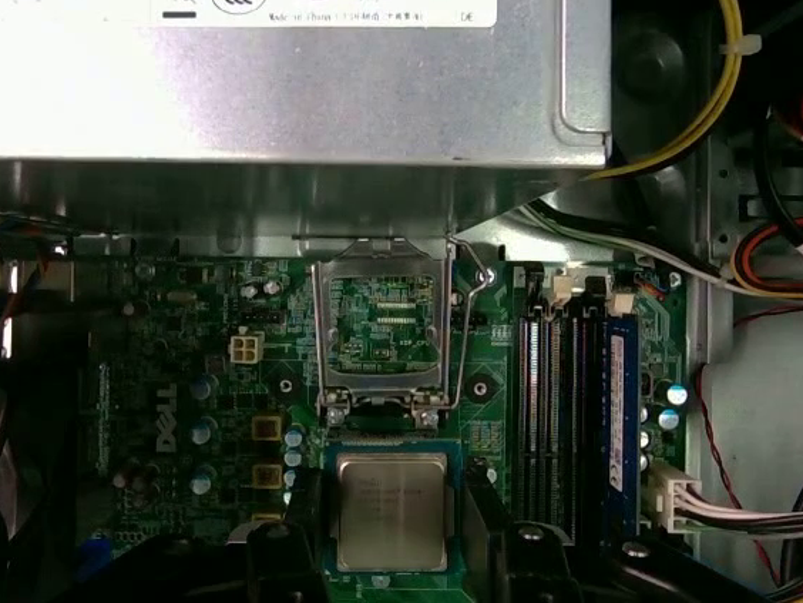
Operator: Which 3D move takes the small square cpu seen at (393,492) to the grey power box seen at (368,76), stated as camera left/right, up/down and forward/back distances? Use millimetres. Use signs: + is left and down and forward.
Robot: [8, -87, -73]
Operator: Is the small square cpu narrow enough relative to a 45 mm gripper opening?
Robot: Yep
